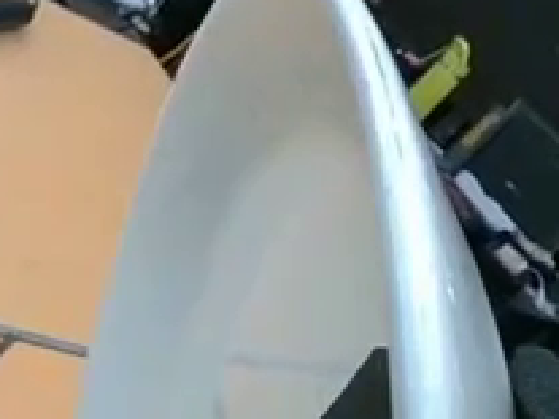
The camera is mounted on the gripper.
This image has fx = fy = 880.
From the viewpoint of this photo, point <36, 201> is thirty-one inches away.
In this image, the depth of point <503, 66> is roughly one hundred twenty-eight inches.
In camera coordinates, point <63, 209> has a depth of thirty-two inches.
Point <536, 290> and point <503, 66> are sixty-eight inches apart.
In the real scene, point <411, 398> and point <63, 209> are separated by thirty inches, point to point.
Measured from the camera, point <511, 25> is one hundred twenty-eight inches away.
